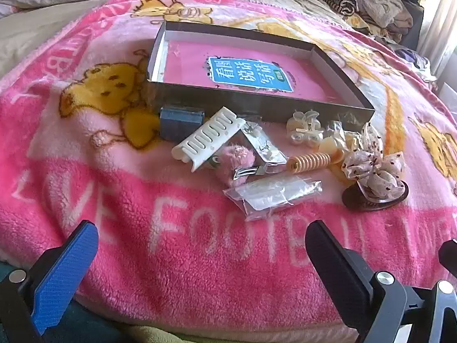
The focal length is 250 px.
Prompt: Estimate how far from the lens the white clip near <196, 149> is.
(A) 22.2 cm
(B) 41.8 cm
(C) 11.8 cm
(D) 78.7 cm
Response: A

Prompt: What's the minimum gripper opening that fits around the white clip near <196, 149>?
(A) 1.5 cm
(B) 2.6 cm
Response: B

